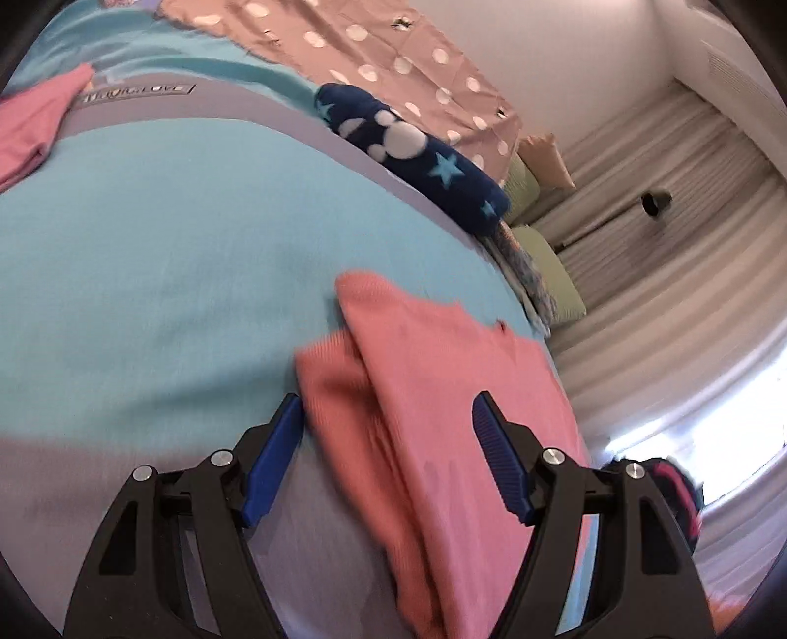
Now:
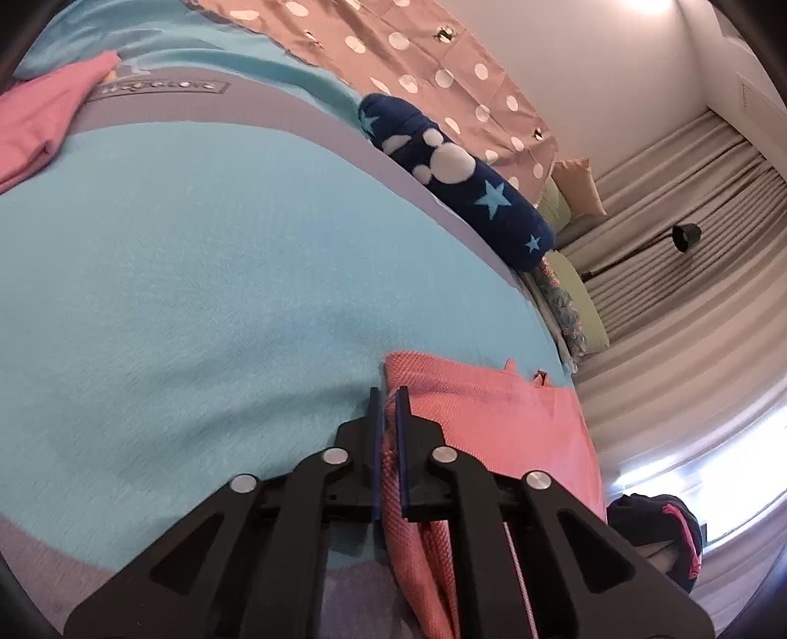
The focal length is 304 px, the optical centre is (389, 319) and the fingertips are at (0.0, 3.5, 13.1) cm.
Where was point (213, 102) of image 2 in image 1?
[183, 102]
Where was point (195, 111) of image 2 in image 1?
[167, 111]
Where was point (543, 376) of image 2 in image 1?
[502, 324]
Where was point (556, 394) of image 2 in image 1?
[517, 342]
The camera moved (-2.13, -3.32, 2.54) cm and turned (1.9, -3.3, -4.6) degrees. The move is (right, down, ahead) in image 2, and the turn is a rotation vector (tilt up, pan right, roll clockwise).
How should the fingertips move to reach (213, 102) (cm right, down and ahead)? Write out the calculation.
In image 1: (183, 102)
Lens distortion: too large to triangulate
Depth by eye ≈ 16.5 cm
Right of the camera ≈ -14.1 cm
Down from the camera ≈ -17.4 cm
Offset = (right, down, depth) - fingertips = (-14.1, -17.4, 16.5) - (0.0, 3.5, 13.1) = (-14.1, -20.9, 3.4) cm
Between the fingers? no
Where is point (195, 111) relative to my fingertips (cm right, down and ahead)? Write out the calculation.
In image 1: (167, 111)
Lens distortion: too large to triangulate
Depth by eye ≈ 14.9 cm
Right of the camera ≈ -14.4 cm
Down from the camera ≈ -15.5 cm
Offset = (right, down, depth) - fingertips = (-14.4, -15.5, 14.9) - (0.0, 3.5, 13.1) = (-14.4, -19.0, 1.8) cm
Between the fingers? no
